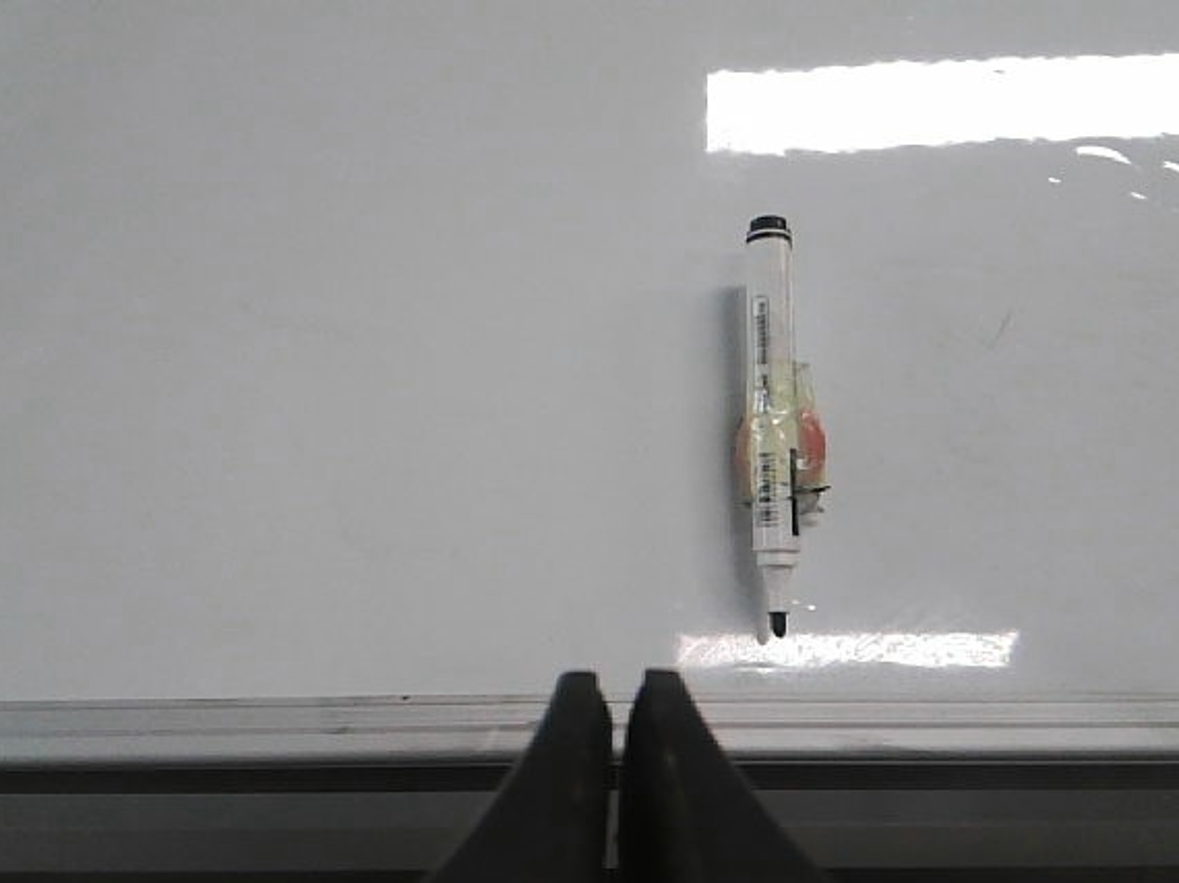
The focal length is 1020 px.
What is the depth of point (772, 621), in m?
0.32
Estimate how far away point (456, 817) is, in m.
0.33
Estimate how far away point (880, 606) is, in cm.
33.3
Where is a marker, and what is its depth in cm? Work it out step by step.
Position in the image: (772, 371)
Edge pixels: (767, 216), (773, 633)
Apparent span = √((773 - 767)² + (633 - 216)²) = 417 px
Real span ≈ 13.7 cm
Depth = focal length × real span / apparent span = 1020 × 13.7 / 417 = 33.5 cm
